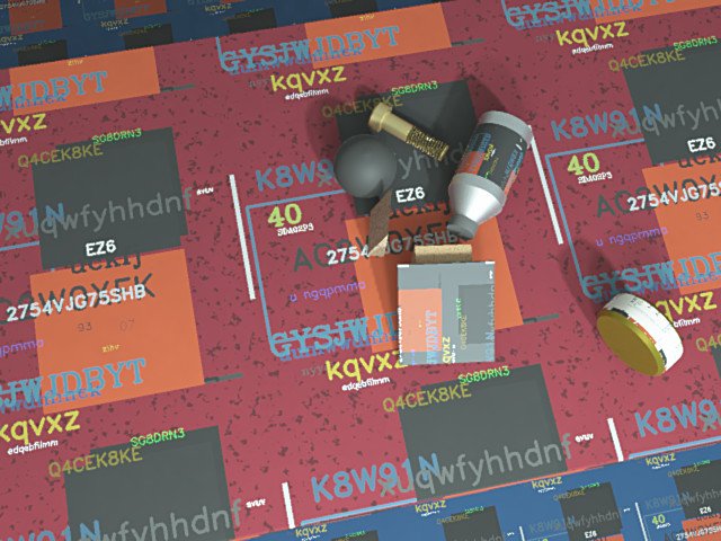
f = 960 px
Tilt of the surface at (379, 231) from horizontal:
75°
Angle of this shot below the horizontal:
72°
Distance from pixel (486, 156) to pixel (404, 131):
9.8 cm
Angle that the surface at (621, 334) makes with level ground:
90°
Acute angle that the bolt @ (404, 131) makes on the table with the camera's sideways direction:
31°
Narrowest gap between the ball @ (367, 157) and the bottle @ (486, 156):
5.7 cm
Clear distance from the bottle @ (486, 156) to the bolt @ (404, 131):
1.9 cm
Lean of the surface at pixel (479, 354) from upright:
60°
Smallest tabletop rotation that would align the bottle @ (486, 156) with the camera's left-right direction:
66°
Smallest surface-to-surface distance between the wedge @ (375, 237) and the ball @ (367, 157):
0.8 cm
